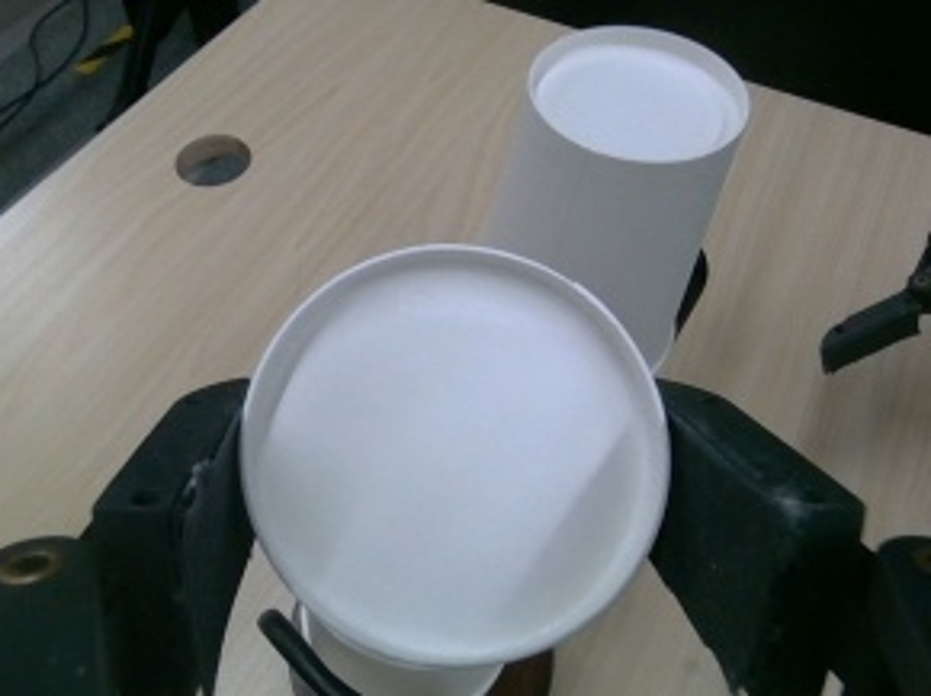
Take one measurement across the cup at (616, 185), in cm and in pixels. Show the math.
Actual size: about 5.4 cm
Edge pixels: (510, 149), (711, 217)
Size in pixels = sqrt((711 - 510)^2 + (217 - 149)^2) = 212 px
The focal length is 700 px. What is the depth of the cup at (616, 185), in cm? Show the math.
Depth = focal length * actual size / size in pixels = 700 * 5.4 / 212 = 17.8 cm
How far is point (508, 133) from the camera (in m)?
0.458
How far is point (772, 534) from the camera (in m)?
0.069
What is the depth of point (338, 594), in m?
0.083
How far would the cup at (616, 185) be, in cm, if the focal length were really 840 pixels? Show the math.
Depth = focal length * actual size / size in pixels = 840 * 5.4 / 212 = 21.4 cm
